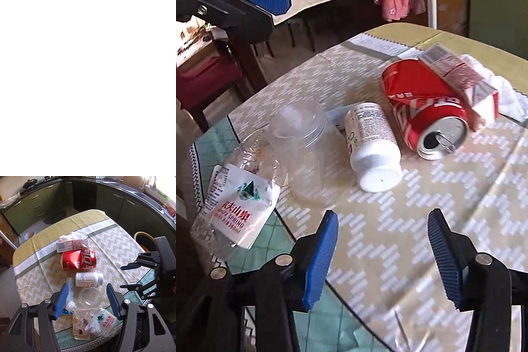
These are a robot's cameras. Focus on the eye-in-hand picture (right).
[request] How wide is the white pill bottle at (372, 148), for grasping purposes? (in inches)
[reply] Probably around 1.7 inches.
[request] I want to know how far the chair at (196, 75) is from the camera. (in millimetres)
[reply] The depth is 1277 millimetres.
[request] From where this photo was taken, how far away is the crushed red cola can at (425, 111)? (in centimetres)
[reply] Roughly 19.3 centimetres.
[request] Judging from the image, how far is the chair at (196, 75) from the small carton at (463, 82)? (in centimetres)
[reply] Around 196.2 centimetres, point to point.
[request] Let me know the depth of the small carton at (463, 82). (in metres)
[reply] Around 0.222 metres.
